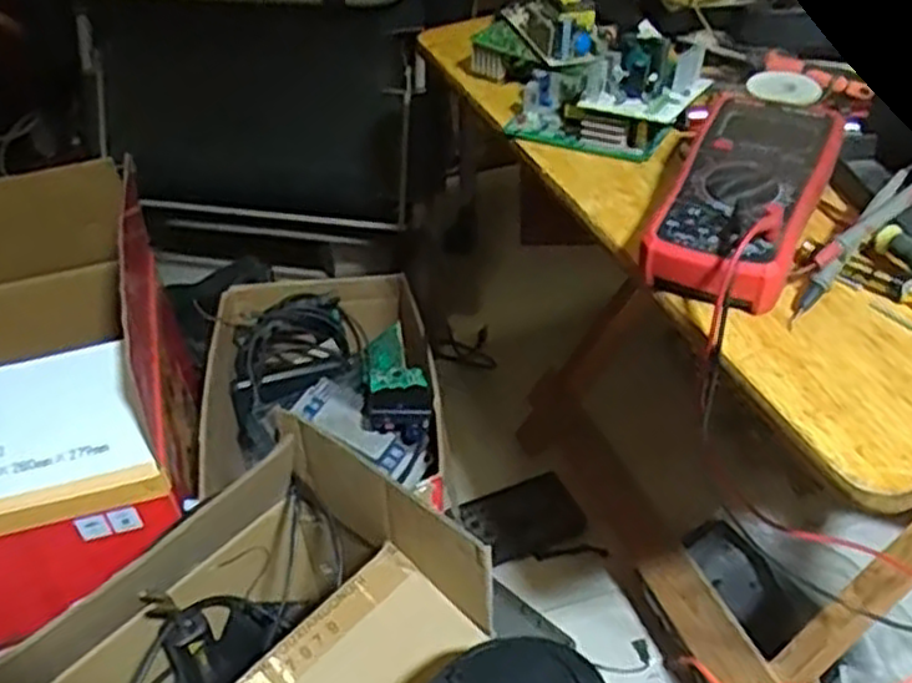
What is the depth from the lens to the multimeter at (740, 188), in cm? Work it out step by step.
Opposite edges: (780, 104), (696, 300)
Actual size parallel to the image plane ≈ 14.1 cm
Size in the image = √((780 − 696)² + (300 − 104)²) = 213 px
Focal length ≈ 860 px
Distance from the camera = focal length × actual size ÷ size in the image = 860 × 14.1 ÷ 213 = 56.9 cm
